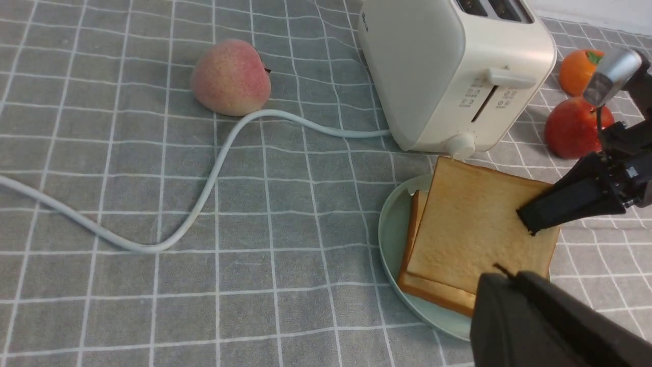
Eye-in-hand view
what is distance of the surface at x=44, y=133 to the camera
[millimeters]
400 millimeters

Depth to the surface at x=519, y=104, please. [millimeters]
456 millimeters

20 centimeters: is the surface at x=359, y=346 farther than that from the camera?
yes

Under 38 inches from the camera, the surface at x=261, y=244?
yes

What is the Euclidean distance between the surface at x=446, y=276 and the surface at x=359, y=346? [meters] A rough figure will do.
0.10 meters

